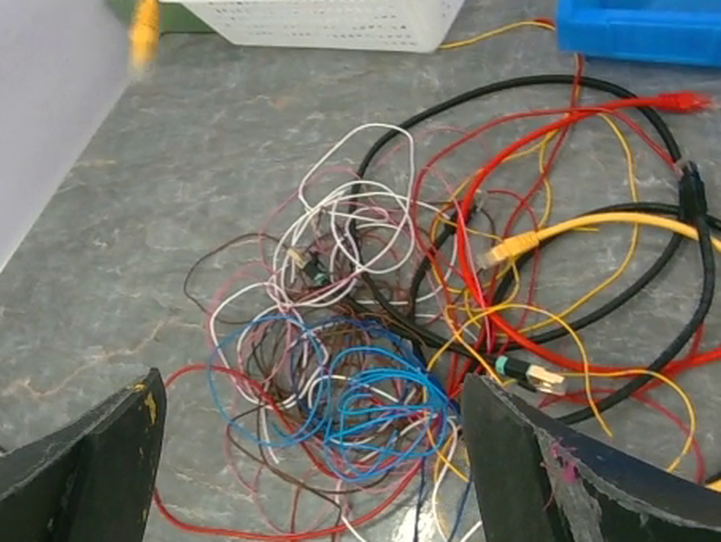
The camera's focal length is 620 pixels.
1. Checking: how far is pixel <121, 337> from my camera right now? [centimeters]
58.0 cm
2. Give the depth of pixel <294, 282> relative to the camera. [centimeters]
53.5 cm
3. How far away from the viewer does pixel <173, 112> sit? [centimeters]
72.9 cm
4. As seen in the photo, which lies farther from the camera: pixel <583, 240> or pixel <105, 388>?
pixel <105, 388>
5. What's the straight distance from pixel <583, 240> over to pixel <513, 27>? [centimeters]
24.2 cm
6. how far away is pixel <294, 282> from pixel <121, 337>
[centimeters]
18.6 cm
7. Does pixel <540, 503> lie farther from the camera than pixel <513, 27>? (Y/N)
N
